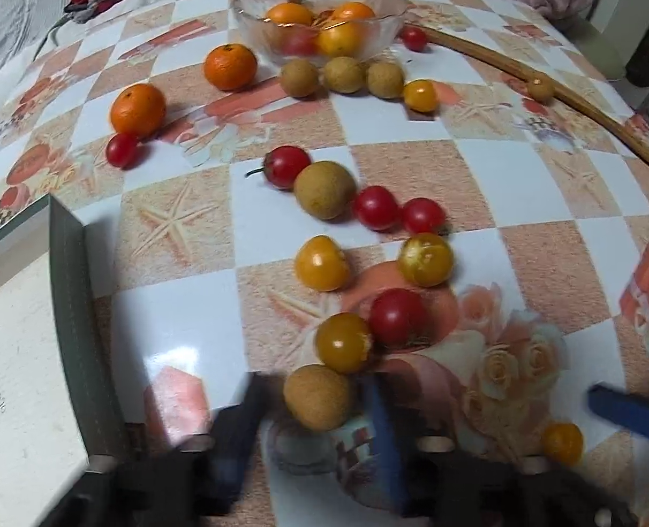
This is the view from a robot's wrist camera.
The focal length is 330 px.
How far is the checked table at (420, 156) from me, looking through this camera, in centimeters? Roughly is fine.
17 centimeters.
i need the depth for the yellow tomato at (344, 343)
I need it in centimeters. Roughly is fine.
11 centimeters.
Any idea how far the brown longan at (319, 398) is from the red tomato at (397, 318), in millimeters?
40 millimeters.
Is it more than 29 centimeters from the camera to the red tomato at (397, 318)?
No.
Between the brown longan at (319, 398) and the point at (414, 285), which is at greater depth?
The point at (414, 285).
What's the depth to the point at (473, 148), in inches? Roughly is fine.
7 inches.
